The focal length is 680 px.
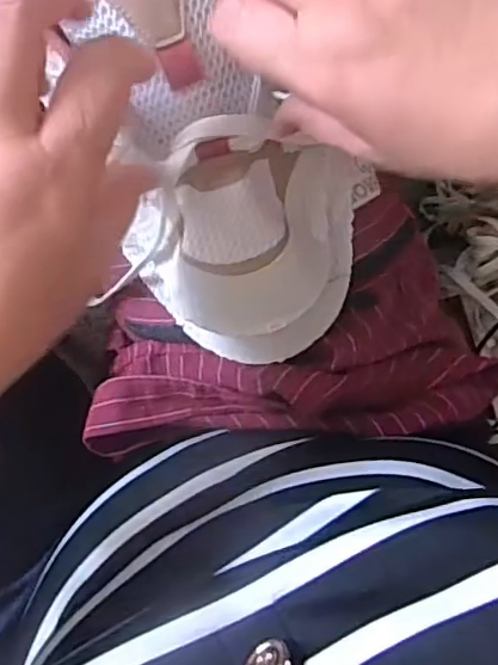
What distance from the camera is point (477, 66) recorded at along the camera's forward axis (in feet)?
0.66

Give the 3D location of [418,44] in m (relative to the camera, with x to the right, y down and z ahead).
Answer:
(0.052, -0.089, 0.203)

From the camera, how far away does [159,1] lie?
27.1cm

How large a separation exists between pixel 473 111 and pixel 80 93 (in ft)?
0.41

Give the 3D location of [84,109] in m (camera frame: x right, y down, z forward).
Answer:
(-0.053, -0.073, 0.218)

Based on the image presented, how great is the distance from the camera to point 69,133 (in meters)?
0.22

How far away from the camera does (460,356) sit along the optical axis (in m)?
0.39

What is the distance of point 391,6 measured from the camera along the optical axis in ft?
0.67

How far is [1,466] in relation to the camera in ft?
1.48

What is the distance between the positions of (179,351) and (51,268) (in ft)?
0.54

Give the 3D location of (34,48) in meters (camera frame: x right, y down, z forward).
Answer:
(-0.068, -0.090, 0.211)

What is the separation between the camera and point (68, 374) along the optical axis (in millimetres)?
493

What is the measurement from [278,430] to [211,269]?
10.3 centimetres

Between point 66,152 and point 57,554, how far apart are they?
0.25 meters

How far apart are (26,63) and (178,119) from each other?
95mm

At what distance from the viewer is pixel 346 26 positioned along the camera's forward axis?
0.692ft

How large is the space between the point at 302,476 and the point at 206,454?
7.3cm

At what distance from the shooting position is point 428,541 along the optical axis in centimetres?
24.5

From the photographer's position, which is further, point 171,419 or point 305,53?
point 171,419
